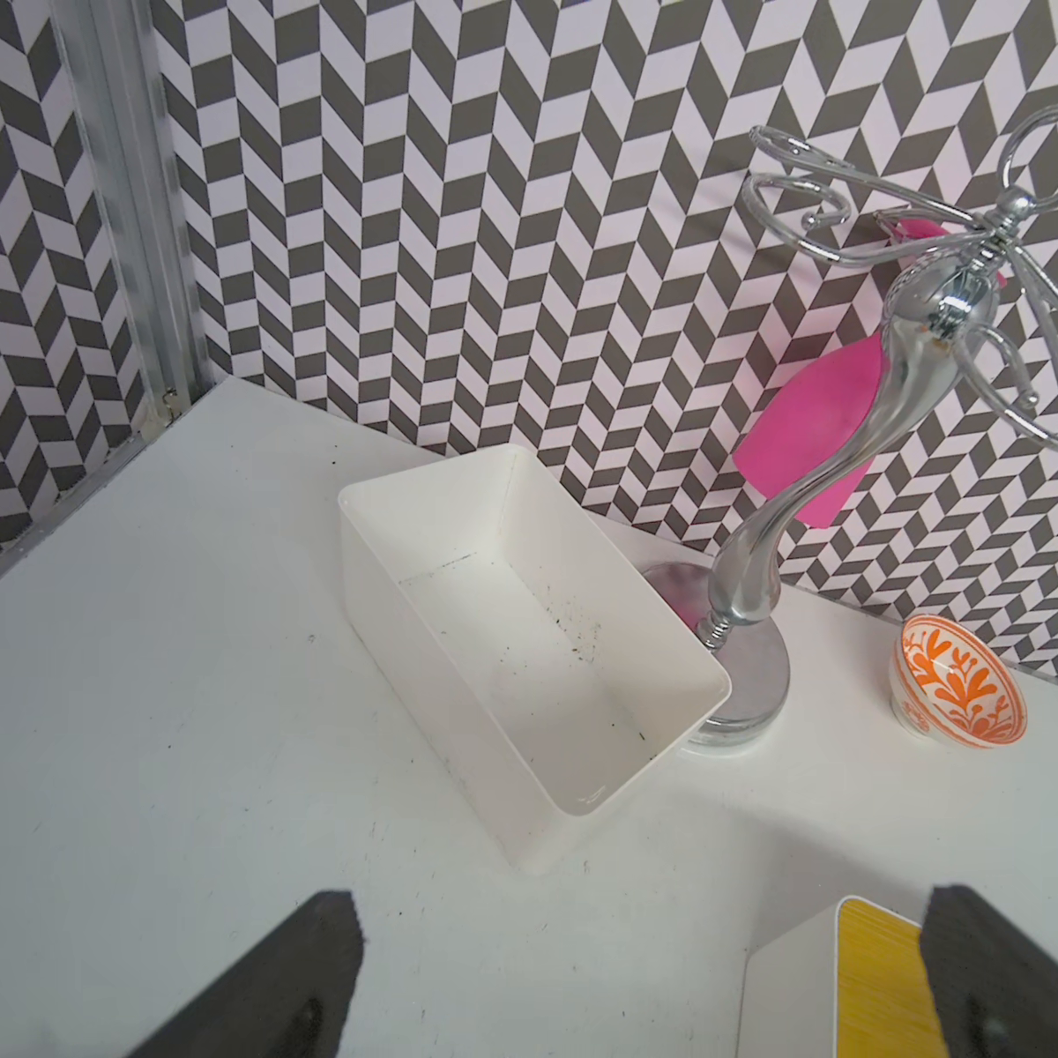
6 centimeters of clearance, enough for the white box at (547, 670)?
No

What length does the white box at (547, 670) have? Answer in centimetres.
24.2 centimeters

